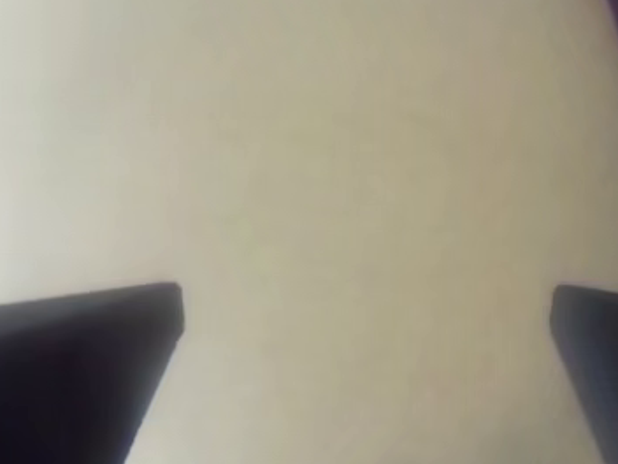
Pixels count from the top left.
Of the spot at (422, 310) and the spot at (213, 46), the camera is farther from the spot at (213, 46).
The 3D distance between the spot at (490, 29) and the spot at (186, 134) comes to 228 mm.
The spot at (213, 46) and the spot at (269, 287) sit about 189 mm from each other.
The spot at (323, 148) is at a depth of 397 mm.
